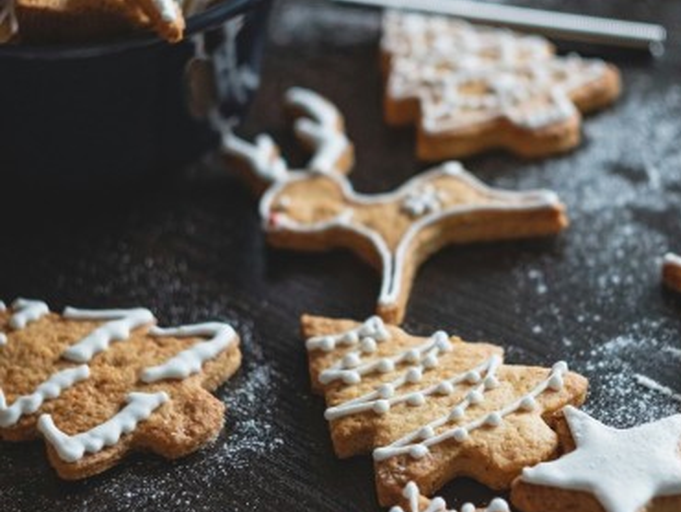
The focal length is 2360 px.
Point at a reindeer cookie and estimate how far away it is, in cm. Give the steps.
Pixel: (378, 216)
Endpoints: (230, 161), (558, 231)
Apparent size = √((558 − 230)² + (231 − 161)²) = 335 px
Real size ≈ 8.9 cm
Distance from the camera = focal length × real size ÷ apparent size = 2360 × 8.9 ÷ 335 = 62.7 cm
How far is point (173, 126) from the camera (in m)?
0.622
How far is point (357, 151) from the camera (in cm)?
66.2
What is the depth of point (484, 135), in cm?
65.2
